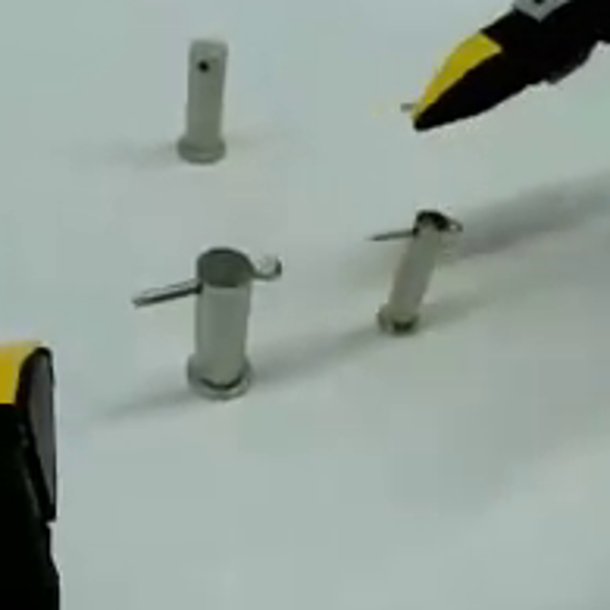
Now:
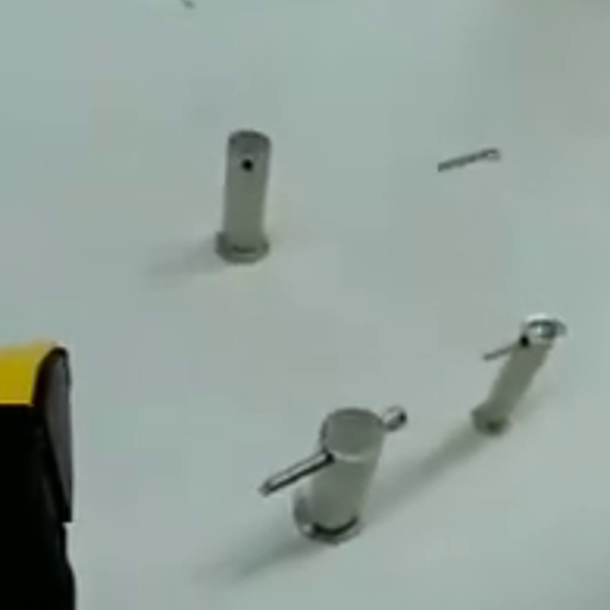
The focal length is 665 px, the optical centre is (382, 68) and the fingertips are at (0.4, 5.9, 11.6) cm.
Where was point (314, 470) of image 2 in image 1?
[184, 295]
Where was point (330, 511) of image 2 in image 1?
[218, 366]
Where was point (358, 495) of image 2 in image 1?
[240, 342]
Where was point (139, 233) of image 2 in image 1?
[112, 132]
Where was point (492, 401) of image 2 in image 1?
[396, 300]
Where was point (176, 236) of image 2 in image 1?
[142, 138]
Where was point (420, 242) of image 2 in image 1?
[366, 162]
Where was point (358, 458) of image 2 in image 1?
[229, 292]
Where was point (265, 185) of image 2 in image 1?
[223, 89]
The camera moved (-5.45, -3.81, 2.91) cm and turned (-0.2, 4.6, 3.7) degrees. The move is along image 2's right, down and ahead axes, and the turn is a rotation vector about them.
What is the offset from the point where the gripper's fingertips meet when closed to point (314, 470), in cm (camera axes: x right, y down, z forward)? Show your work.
Same point in image 1: (184, 295)
Lens distortion: significant, but it mostly cancels in the depth
Corrected for the turn = (184, 295) rotated by (0.2, -4.6, -3.7) degrees = (140, 313)
Disparity in x = 140 - 314 = -174 px
Pixels from centre = 140 - 382 = -242 px
Depth = (focal length * move right - pixels from centre * move ahead) / disparity = (665 * (-5.45) - (-242) * 2.91) / (-174) = (-3624.25 - (-704.22)) / (-174) = -2920.03 / (-174) = 16.8 cm
Right of the camera: about -2.0 cm
Down from the camera: about 11.8 cm
Offset = (right, down, depth) - fingertips = (-2.0, 11.8, 16.8) - (0.4, 5.9, 11.6) = (-2.4, 5.9, 5.2) cm
Between the fingers? no
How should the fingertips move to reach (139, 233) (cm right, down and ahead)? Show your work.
Same point in image 1: (112, 132)
Lens distortion: significant, but it mostly cancels in the depth
Corrected for the turn = (112, 132) rotated by (0.2, -4.6, -3.7) degrees = (53, 152)
Disparity in x = 53 - 139 = -86 px
Pixels from centre = 53 - 382 = -329 px
Depth = (focal length * move right - pixels from centre * move ahead) / disparity = (665 * (-5.45) - (-329) * 2.91) / (-86) = (-3624.25 - (-957.39)) / (-86) = -2666.86 / (-86) = 31.0 cm
Right of the camera: about -12.2 cm
Down from the camera: about 8.2 cm
Offset = (right, down, depth) - fingertips = (-12.2, 8.2, 31.0) - (0.4, 5.9, 11.6) = (-12.6, 2.3, 19.4) cm
Between the fingers? no
